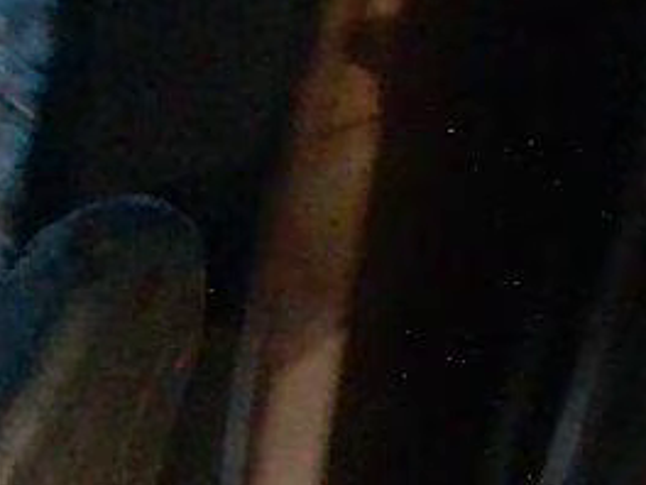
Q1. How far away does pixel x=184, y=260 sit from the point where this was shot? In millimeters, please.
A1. 89 millimeters, roughly.

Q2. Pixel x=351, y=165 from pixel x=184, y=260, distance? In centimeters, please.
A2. That's roughly 2.1 centimeters.

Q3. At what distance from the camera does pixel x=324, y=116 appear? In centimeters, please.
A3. Its depth is about 9.5 centimeters.

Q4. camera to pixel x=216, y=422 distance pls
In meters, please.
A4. I'd estimate 0.108 meters.

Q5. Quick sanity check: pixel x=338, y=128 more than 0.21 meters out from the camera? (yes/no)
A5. No.

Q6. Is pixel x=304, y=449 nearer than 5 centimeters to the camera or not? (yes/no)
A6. No.

